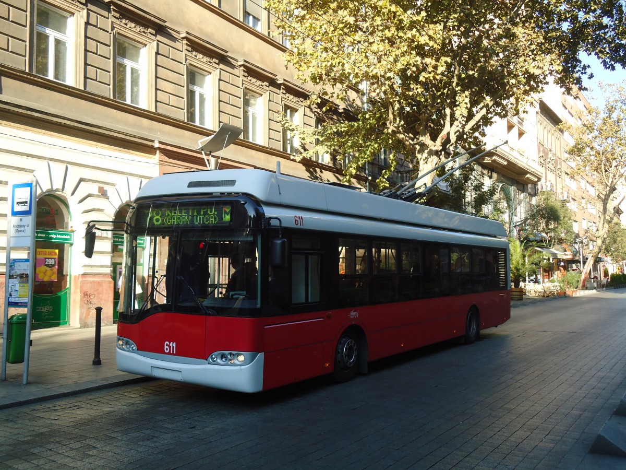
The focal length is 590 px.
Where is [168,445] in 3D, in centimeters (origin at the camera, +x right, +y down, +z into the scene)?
(-138, 201, 564)

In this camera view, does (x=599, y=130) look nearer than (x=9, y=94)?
No

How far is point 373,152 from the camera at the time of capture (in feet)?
73.1

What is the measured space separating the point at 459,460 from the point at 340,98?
17.5 meters

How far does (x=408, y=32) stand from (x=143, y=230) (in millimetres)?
12439

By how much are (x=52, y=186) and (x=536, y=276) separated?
133 ft

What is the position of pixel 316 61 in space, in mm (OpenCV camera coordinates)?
(112, -5723, 19500)

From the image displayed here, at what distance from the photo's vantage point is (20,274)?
851 cm

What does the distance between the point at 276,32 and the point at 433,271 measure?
13235mm

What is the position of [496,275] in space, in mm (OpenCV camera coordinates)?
(4607, 1016, 14805)

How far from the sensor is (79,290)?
1462 cm

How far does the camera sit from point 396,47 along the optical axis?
18141 millimetres

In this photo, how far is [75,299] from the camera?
48.2 ft

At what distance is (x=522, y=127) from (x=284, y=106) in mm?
33689

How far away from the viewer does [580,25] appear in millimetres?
17453

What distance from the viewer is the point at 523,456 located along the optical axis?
5430 mm

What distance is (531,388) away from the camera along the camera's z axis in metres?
8.47

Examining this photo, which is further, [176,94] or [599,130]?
[599,130]

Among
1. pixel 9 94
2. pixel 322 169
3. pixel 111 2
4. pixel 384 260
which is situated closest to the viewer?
pixel 384 260

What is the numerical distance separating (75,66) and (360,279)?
9846 millimetres

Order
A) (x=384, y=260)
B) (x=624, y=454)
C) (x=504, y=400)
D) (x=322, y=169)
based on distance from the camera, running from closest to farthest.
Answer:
(x=624, y=454) → (x=504, y=400) → (x=384, y=260) → (x=322, y=169)

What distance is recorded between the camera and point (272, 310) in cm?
728

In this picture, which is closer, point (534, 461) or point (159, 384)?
point (534, 461)
